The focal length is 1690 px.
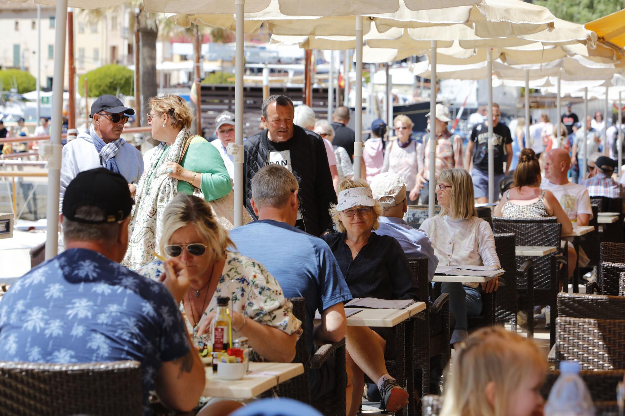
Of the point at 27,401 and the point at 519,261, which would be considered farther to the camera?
the point at 519,261

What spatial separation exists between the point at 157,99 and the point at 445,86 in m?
59.1

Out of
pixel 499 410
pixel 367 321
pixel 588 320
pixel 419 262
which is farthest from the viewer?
pixel 419 262

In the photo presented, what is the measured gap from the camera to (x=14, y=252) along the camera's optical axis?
12687 millimetres

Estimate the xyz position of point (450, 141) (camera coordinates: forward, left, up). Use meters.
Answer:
(23.33, -1.90, 0.92)

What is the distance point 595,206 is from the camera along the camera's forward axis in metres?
17.6

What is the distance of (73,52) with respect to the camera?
89.4 feet

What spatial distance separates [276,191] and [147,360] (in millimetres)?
2662

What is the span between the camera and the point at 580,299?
7281 millimetres

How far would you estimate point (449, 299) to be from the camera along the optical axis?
10312 mm

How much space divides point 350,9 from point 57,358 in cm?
715

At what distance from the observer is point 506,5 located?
13.6 m

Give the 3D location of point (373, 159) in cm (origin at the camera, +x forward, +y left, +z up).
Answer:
(2545, -92, 74)

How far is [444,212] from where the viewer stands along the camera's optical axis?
473 inches

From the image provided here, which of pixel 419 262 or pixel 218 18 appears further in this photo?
pixel 218 18

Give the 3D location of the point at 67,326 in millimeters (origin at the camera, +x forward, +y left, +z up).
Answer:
(4930, 714, -347)

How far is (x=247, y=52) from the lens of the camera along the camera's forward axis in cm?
6637

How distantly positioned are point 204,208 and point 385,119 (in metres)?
41.5

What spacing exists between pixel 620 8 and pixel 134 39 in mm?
27747

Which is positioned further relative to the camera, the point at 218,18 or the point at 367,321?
the point at 218,18

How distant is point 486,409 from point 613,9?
6719cm

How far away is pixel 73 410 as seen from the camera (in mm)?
4570

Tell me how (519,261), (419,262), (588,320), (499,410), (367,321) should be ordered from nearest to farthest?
(499,410)
(588,320)
(367,321)
(419,262)
(519,261)
